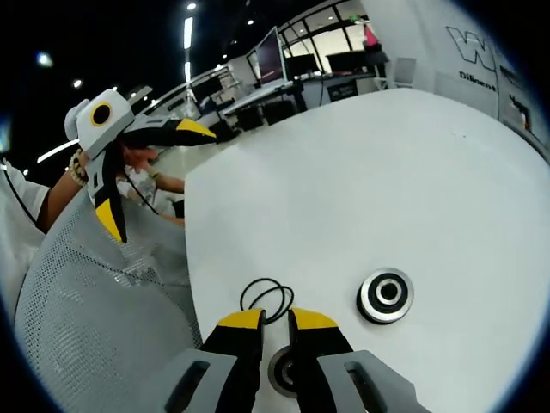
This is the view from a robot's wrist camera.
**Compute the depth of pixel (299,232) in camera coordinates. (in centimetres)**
19 centimetres

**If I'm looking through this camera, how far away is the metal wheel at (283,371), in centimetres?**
9 centimetres

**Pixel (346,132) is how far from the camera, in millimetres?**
335 millimetres

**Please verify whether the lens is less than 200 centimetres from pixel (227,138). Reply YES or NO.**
NO

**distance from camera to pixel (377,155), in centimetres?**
25 centimetres

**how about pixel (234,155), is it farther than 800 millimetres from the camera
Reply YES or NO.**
NO

